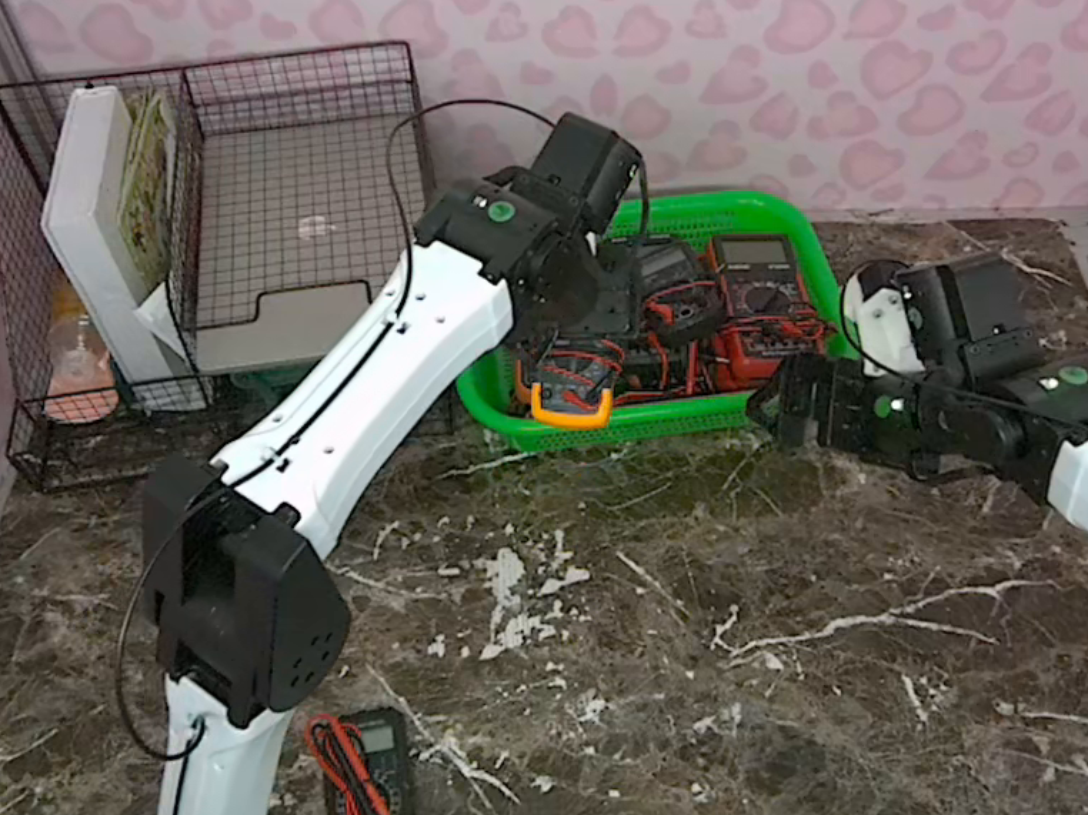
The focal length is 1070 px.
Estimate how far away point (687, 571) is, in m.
0.957
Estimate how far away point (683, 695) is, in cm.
88.7
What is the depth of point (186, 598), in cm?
54.1
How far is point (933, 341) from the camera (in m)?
0.671
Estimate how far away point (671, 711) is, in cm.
88.0
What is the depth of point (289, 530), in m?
0.508
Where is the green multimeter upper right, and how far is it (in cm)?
(683, 301), 97.7 cm
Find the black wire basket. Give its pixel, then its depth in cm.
(147, 231), 97.6 cm
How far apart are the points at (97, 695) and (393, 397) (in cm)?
53.1
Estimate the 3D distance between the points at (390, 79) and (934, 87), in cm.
57.2
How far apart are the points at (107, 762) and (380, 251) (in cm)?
46.9
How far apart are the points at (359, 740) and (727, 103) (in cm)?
72.8
